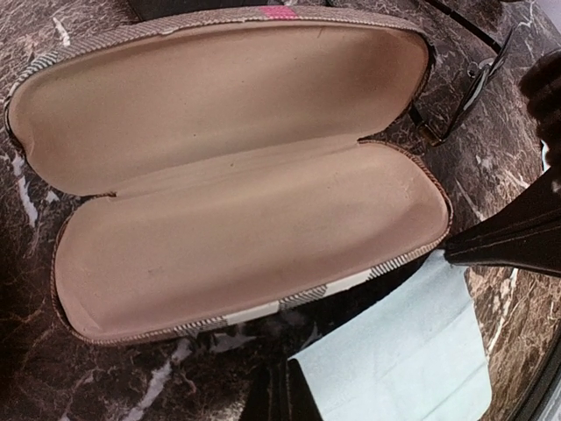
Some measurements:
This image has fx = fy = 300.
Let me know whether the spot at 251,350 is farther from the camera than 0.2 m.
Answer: nope
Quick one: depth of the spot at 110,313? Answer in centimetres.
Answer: 8.6 cm
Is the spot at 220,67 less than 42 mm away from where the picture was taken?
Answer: nope
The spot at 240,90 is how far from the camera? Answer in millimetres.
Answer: 93 mm
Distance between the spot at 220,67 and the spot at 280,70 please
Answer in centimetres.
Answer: 2.0 cm
